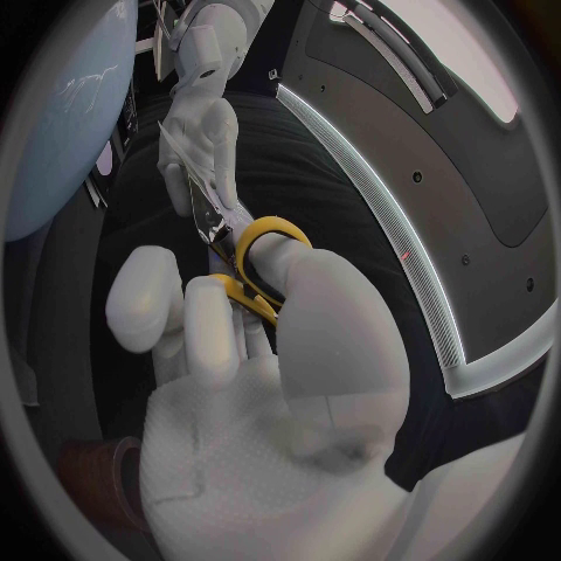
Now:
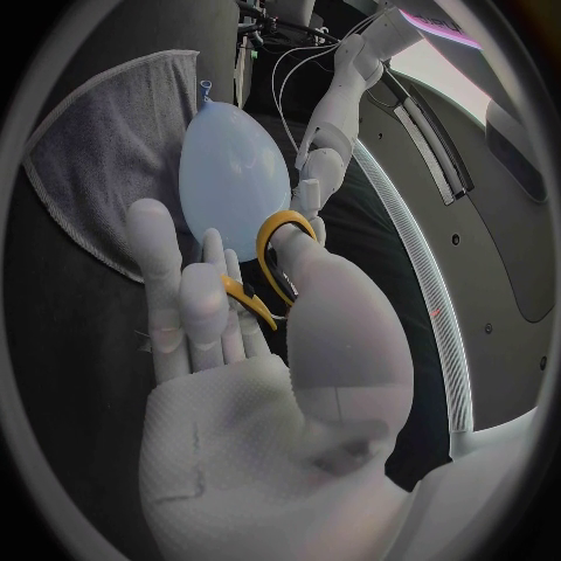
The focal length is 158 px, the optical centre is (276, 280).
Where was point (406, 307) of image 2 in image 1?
[376, 258]
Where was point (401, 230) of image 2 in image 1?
[356, 180]
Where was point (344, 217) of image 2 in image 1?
[291, 173]
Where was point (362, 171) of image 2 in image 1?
[306, 128]
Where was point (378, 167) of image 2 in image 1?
[323, 120]
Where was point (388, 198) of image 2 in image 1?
[338, 149]
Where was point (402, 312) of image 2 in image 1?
[373, 264]
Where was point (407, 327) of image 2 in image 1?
[381, 279]
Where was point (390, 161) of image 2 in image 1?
[336, 111]
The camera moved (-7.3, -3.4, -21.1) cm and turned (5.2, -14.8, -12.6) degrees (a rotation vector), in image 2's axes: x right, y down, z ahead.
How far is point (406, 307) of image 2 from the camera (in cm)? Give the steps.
Same point in image 1: (376, 258)
Lens distortion: too large to triangulate
Depth by eye ~ 102.5 cm
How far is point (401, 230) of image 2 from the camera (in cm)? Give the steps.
Same point in image 1: (356, 180)
Lens distortion: too large to triangulate
Depth by eye ~ 132.1 cm
